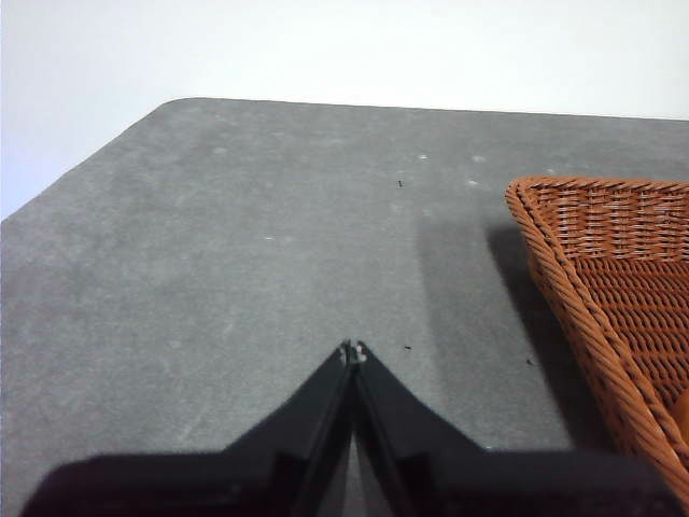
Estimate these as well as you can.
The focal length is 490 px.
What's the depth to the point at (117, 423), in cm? approximately 24.8 cm
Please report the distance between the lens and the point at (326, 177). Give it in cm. approximately 51.6 cm
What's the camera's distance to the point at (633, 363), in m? approximately 0.214 m
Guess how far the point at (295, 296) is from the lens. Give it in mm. approximately 341 mm
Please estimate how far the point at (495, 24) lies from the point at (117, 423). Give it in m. approximately 0.669 m
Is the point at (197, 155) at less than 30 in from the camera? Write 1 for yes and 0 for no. 1
